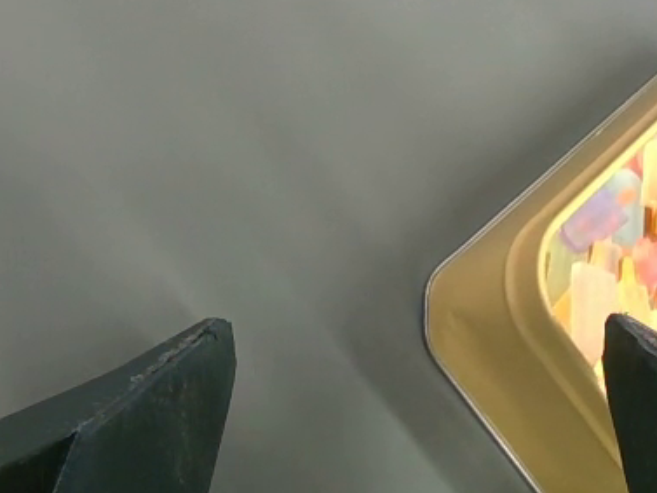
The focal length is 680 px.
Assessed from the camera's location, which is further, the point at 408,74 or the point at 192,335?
the point at 408,74

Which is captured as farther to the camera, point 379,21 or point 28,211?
point 379,21

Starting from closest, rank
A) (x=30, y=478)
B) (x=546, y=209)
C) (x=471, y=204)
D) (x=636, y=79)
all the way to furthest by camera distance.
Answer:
(x=30, y=478), (x=546, y=209), (x=471, y=204), (x=636, y=79)

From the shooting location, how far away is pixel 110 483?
9.6 cm

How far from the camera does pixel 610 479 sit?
6.21 inches

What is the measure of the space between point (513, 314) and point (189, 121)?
10.0 centimetres

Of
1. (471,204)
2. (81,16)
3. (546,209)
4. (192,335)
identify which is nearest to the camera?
(192,335)

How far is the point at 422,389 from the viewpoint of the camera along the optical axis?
192mm

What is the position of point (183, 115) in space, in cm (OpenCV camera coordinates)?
(-3.8, -3.5, 18.9)

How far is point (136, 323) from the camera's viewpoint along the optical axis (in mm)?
172

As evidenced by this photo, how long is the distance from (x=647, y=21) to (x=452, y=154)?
12.0 cm

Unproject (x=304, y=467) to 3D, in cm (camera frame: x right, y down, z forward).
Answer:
(-0.6, 5.7, 17.6)

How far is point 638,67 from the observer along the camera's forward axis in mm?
255

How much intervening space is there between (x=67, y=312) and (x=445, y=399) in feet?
0.334

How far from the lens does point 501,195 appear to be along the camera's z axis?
0.217 m

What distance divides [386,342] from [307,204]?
45 millimetres

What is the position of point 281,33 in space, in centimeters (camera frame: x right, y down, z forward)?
(-1.3, -6.3, 20.5)

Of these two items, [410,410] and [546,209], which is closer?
[546,209]

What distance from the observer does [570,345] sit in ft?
0.472

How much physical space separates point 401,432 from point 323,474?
0.025 m

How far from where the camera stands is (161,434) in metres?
0.114

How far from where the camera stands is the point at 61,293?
6.62 inches

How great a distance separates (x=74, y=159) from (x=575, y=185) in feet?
0.412
